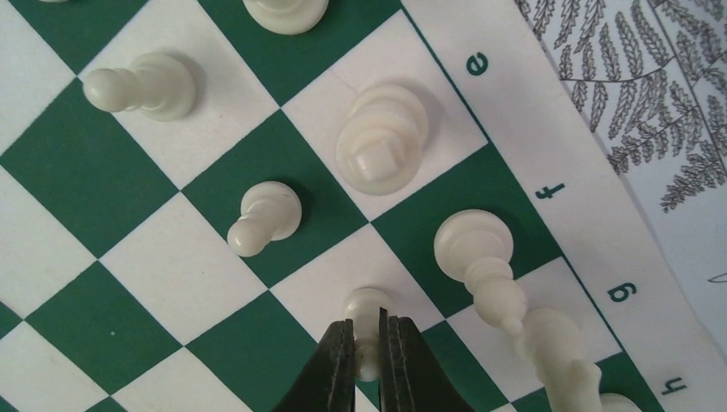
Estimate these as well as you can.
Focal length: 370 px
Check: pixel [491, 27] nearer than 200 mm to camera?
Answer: Yep
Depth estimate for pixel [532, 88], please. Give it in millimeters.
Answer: 85 mm
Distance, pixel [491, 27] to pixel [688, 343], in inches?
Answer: 4.1 in
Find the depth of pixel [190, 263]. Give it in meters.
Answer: 0.107 m
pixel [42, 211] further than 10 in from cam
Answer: Nope
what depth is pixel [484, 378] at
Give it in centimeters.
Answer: 11.3 cm
